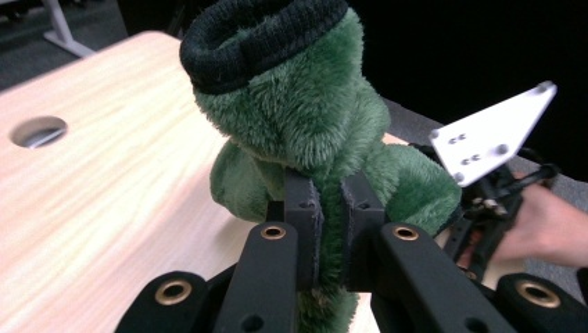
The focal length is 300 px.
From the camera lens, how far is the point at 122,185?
0.974ft

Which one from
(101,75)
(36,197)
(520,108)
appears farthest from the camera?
(101,75)

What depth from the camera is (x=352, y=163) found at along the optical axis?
98mm

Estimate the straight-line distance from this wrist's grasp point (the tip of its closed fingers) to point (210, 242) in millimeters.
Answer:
192

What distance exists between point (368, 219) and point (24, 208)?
0.318 metres

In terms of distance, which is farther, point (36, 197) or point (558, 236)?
point (36, 197)

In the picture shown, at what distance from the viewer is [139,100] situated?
1.252 feet

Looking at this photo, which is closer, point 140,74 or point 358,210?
point 358,210

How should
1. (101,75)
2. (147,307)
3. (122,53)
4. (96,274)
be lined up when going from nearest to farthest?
(147,307)
(96,274)
(101,75)
(122,53)

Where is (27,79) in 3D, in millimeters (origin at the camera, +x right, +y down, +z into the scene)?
(-1250, -407, 1398)

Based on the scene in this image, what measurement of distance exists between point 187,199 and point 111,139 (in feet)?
0.394

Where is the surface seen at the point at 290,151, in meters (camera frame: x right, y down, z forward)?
(-0.001, -0.005, 0.095)

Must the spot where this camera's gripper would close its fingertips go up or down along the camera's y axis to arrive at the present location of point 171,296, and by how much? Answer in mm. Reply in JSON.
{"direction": "down", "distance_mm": 18}

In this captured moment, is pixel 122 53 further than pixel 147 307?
Yes

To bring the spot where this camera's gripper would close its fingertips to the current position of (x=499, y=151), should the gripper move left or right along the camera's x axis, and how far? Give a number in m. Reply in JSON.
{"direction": "right", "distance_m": 0.135}

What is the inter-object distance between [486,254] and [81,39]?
206.1 centimetres

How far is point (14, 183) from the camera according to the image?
0.913 ft

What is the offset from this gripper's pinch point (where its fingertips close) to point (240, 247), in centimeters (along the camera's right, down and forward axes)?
(-5.9, 6.7, 16.2)

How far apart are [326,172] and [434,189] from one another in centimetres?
6.9

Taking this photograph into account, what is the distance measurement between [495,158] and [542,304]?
0.609ft

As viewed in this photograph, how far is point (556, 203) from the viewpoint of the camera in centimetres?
25.9

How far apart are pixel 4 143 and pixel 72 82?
4.51 inches

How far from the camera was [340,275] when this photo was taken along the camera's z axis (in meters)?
0.091

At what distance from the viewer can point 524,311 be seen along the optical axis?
53mm

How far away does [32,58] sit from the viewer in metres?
1.493

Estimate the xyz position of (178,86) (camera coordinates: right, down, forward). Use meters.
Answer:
(-0.159, -0.110, 0.413)

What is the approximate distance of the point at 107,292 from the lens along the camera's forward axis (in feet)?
0.764
